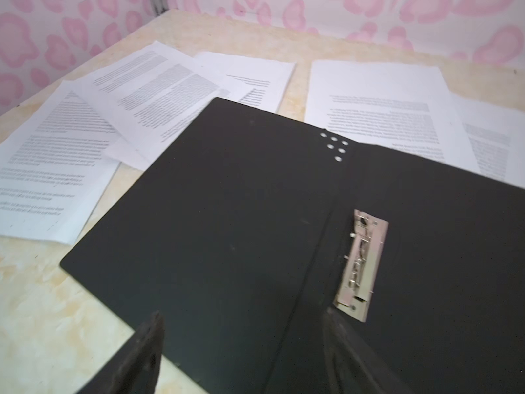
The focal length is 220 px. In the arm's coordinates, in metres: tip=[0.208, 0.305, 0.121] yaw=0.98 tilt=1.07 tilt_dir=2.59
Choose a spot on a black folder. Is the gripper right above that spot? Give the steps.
Black folder: pixel (221, 244)
Spot straight below the gripper: (250, 342)
Error right in the image ≈ -0.027 m
Error up in the image ≈ 0.084 m
Image right, in the arm's axes = (cos(yaw), sin(yaw)) = (cos(0.98), sin(0.98)) = (0.557, 0.830)
Image up, in the arm's axes = (-sin(yaw), cos(yaw)) = (-0.830, 0.557)
Move = error right × image right + error up × image up = -0.027 × (0.557, 0.830) + 0.084 × (-0.830, 0.557) = (-0.085, 0.024) m
Target = tip + move = (0.208, 0.305) + (-0.085, 0.024) = (0.123, 0.329) m
Length of the move = √((-0.085)² + 0.024²) = 0.088 m
Lined up (within 0.02 m)? 0.088 ≥ 0.02, so no
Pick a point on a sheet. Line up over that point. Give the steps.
Sheet: pixel (386, 104)
Spot straight below the gripper: (250, 342)
Error right in the image ≈ 0.214 m
Error up in the image ≈ 0.284 m
Image right, in the arm's axes = (cos(yaw), sin(yaw)) = (cos(0.98), sin(0.98)) = (0.557, 0.830)
Image up, in the arm's axes = (-sin(yaw), cos(yaw)) = (-0.830, 0.557)
Move = error right × image right + error up × image up = 0.214 × (0.557, 0.830) + 0.284 × (-0.830, 0.557) = (-0.117, 0.336) m
Target = tip + move = (0.208, 0.305) + (-0.117, 0.336) = (0.091, 0.641) m
Length of the move = √((-0.117)² + 0.336²) = 0.356 m
Lined up to begin with (within 0.02 m)? 0.356 ≥ 0.02, so no
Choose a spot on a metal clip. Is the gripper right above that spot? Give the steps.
Metal clip: pixel (353, 298)
Spot straight below the gripper: (250, 342)
Error right in the image ≈ 0.092 m
Error up in the image ≈ 0.029 m
Image right, in the arm's axes = (cos(yaw), sin(yaw)) = (cos(0.98), sin(0.98)) = (0.557, 0.830)
Image up, in the arm's axes = (-sin(yaw), cos(yaw)) = (-0.830, 0.557)
Move = error right × image right + error up × image up = 0.092 × (0.557, 0.830) + 0.029 × (-0.830, 0.557) = (0.027, 0.093) m
Target = tip + move = (0.208, 0.305) + (0.027, 0.093) = (0.235, 0.398) m
Length of the move = √(0.027² + 0.093²) = 0.097 m
Lined up (within 0.02 m)? 0.097 ≥ 0.02, so no
